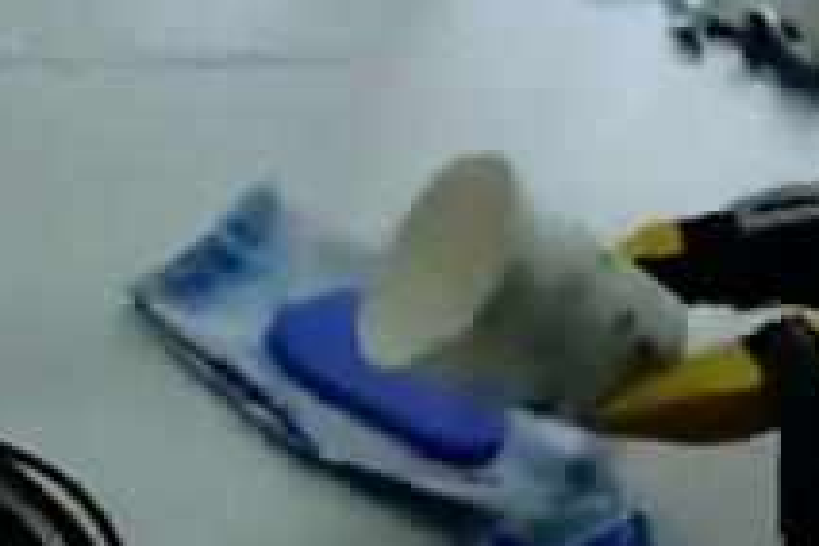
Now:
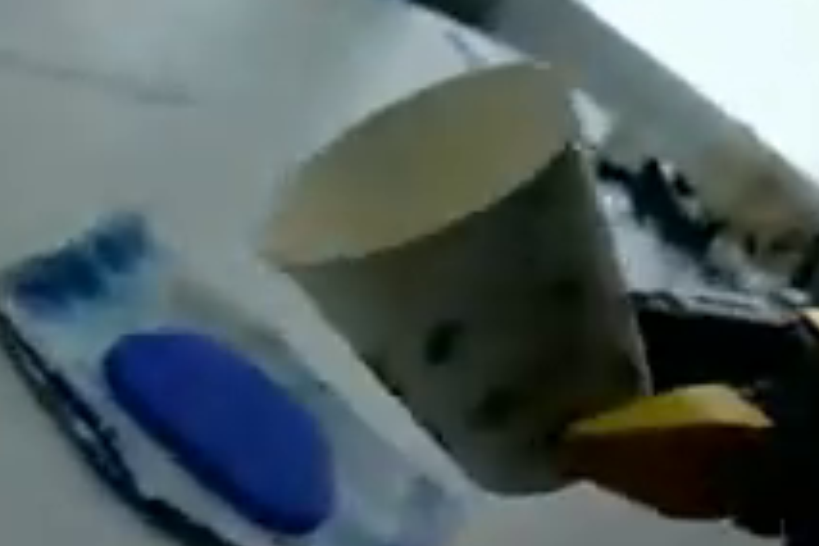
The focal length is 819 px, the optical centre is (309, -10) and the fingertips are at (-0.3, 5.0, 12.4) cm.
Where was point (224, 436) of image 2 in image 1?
[395, 384]
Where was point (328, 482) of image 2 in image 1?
[502, 408]
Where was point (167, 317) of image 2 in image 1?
[315, 278]
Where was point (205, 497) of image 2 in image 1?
[387, 449]
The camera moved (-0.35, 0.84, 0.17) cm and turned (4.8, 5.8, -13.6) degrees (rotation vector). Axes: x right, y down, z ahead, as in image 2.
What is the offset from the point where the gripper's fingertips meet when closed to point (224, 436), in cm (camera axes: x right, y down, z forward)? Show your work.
Same point in image 1: (395, 384)
Lens distortion: too large to triangulate
Depth by eye ≈ 29.1 cm
Right of the camera ≈ -3.4 cm
Down from the camera ≈ 17.8 cm
From the fingertips = (right, down, depth) − fingertips = (-3.4, 17.8, 29.1) − (-0.3, 5.0, 12.4) = (-3.1, 12.8, 16.7) cm
If I closed now, would that point be between the fingertips? no
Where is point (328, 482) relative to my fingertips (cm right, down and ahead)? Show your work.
Same point in image 1: (502, 408)
Lens distortion: too large to triangulate
Depth by eye ≈ 29.7 cm
Right of the camera ≈ 0.8 cm
Down from the camera ≈ 20.5 cm
From the fingertips = (right, down, depth) − fingertips = (0.8, 20.5, 29.7) − (-0.3, 5.0, 12.4) = (1.1, 15.5, 17.3) cm
If I closed now, would that point be between the fingertips? no
